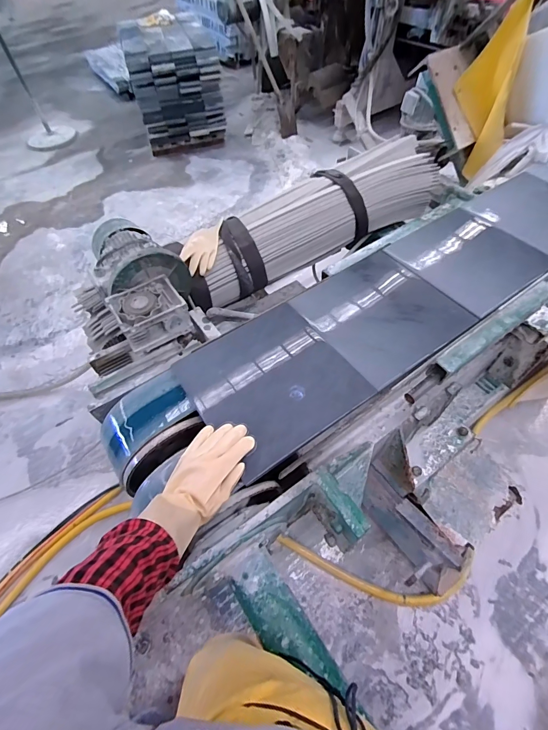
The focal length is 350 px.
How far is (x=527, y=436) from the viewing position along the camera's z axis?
4.735 feet

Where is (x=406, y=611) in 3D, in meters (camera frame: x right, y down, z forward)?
(0.416, 0.774, 1.099)

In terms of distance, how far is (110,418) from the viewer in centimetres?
72.7

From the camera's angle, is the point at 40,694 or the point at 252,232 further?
the point at 252,232

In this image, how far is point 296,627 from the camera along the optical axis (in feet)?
1.854

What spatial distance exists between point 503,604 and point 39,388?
6.212ft

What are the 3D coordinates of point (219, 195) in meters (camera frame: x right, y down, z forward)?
(-0.371, -1.151, 2.374)

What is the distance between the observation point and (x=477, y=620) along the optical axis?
1096 millimetres

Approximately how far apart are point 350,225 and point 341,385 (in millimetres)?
653

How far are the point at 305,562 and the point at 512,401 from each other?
3.250ft

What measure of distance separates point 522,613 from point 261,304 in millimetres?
1335

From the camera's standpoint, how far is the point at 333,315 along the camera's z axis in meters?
0.795

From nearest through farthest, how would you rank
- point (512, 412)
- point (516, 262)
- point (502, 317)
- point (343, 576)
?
point (502, 317)
point (516, 262)
point (343, 576)
point (512, 412)

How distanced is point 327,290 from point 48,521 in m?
1.360

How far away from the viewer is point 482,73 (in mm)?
1117

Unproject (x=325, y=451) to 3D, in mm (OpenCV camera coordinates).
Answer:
(115, 191, 779)

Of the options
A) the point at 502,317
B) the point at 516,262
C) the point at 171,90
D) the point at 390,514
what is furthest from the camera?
the point at 171,90

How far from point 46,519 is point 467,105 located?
6.911 feet

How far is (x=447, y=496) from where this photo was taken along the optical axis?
3.069ft

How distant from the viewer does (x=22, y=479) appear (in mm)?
1303

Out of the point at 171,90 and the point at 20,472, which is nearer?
the point at 20,472

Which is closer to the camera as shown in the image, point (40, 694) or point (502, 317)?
point (40, 694)

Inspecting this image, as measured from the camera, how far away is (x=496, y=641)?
1069 mm
